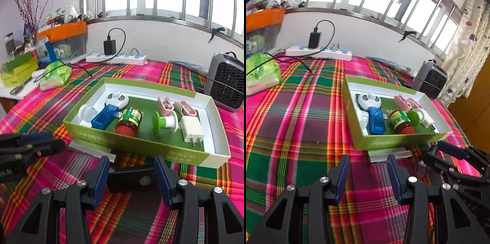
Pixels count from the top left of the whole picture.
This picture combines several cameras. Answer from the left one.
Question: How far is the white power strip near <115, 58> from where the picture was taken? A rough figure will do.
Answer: approximately 0.43m

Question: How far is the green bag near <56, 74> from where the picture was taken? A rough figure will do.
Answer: approximately 0.31m

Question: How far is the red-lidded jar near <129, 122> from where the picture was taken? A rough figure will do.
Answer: approximately 0.16m

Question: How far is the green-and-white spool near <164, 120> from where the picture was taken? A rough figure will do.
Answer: approximately 0.17m

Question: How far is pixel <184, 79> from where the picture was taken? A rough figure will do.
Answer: approximately 0.34m

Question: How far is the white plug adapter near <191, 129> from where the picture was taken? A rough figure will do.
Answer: approximately 0.16m

